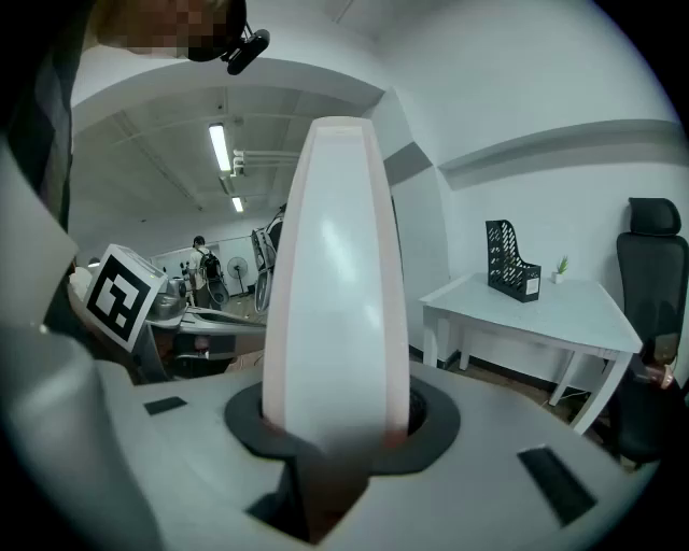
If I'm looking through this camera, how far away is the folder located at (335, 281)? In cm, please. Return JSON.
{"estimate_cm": 6.5}

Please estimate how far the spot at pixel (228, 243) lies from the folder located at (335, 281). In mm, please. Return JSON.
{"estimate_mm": 5968}

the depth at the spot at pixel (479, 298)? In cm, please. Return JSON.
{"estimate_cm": 54.5}

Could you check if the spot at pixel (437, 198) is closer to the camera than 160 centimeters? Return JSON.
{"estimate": true}

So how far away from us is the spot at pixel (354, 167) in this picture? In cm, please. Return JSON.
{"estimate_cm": 8.7}

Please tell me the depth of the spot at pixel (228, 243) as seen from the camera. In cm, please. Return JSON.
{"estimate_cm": 461.4}

